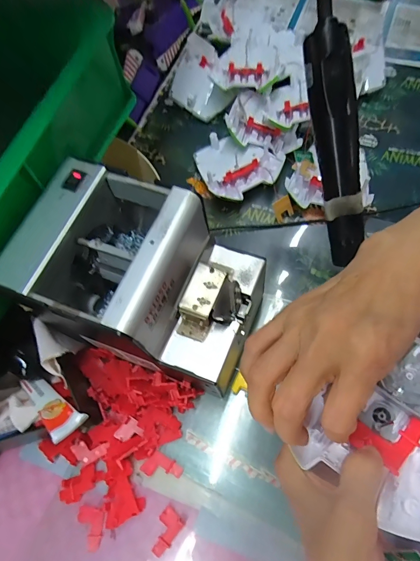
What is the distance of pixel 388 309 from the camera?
161 millimetres

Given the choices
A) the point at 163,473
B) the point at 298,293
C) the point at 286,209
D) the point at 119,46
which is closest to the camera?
the point at 163,473

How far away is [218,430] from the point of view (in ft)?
1.025

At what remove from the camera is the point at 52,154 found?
1.356ft

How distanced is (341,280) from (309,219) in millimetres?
237

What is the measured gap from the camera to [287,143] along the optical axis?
46.6cm

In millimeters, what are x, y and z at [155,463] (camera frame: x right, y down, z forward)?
(-52, 177, 301)

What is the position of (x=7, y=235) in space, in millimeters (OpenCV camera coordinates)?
(-154, -31, 270)

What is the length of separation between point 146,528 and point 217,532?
2.58 inches

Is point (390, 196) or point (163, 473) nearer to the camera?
point (163, 473)

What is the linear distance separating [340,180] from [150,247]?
0.190 metres

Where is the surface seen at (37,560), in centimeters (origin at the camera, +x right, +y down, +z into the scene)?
(-15.8, 25.7, 28.0)

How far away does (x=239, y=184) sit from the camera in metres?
0.430

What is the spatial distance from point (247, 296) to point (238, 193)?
6.83 inches

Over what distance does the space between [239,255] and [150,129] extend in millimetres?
300

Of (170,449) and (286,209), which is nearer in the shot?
(170,449)

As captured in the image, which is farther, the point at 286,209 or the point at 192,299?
the point at 286,209

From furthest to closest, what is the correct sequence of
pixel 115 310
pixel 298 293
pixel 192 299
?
pixel 298 293, pixel 192 299, pixel 115 310

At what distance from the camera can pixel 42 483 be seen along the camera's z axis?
312mm

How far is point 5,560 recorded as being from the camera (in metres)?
0.283

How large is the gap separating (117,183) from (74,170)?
0.034 metres

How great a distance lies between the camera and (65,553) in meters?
0.280

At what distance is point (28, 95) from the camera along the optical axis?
40.3cm
